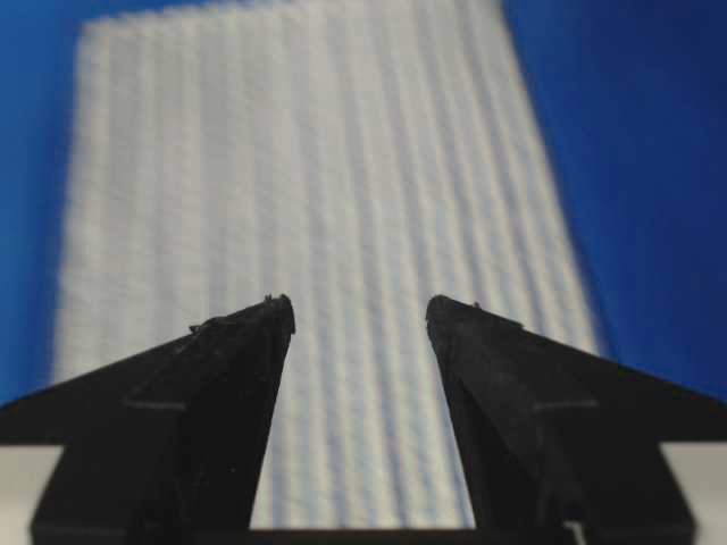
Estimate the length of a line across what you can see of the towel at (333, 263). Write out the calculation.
Real size ≈ 27.8 cm
Opposite edges: (63, 263), (575, 263)
Size in the image = 575 − 63 = 512 px
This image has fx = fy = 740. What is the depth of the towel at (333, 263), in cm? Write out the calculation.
Distance = focal length × real size / size in the image = 740 × 27.8 / 512 = 40.2 cm
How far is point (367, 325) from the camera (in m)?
0.380
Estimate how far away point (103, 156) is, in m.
0.438
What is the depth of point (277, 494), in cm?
33.8
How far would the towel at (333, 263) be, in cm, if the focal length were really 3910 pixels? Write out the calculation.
Distance = focal length × real size / size in the image = 3910 × 27.8 / 512 = 212.3 cm
